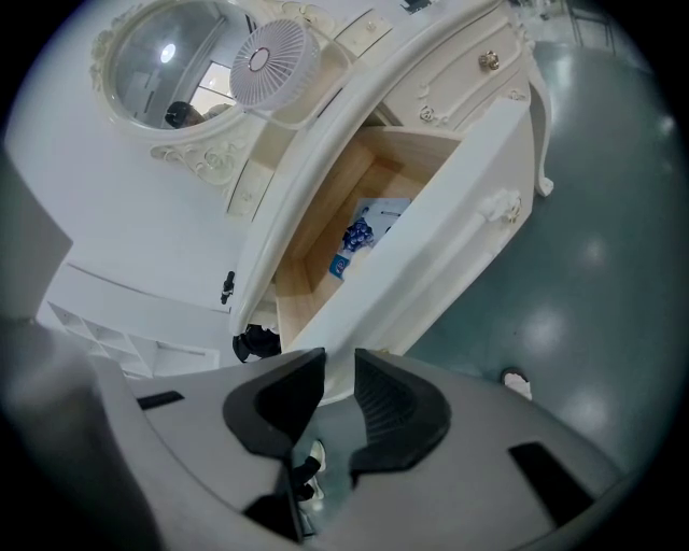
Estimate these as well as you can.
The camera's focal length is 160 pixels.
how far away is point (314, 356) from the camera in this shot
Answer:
Close to 3.7 in.
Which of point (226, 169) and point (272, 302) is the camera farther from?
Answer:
Point (226, 169), I'd say.
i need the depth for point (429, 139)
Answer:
Approximately 4.5 in.
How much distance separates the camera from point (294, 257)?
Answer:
I'd estimate 14.5 in.
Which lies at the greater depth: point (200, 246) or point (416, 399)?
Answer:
Point (200, 246) is further away.
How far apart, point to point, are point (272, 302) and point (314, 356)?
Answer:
About 11.1 in.
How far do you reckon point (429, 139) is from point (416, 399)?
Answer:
roughly 7.5 in
